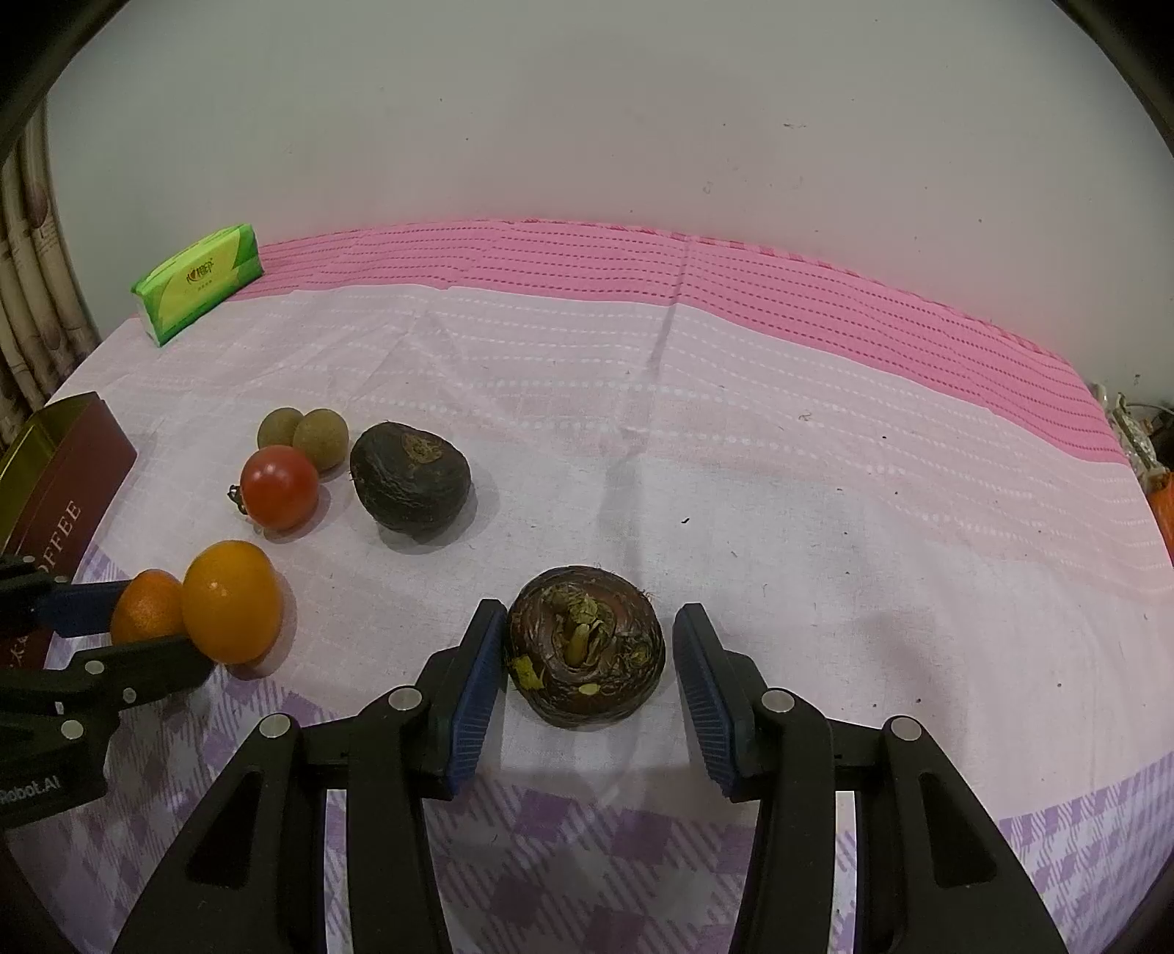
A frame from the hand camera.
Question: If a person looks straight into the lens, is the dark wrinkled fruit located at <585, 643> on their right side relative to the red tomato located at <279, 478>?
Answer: no

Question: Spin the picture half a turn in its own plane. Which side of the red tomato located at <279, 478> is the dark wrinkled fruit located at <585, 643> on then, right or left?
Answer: left

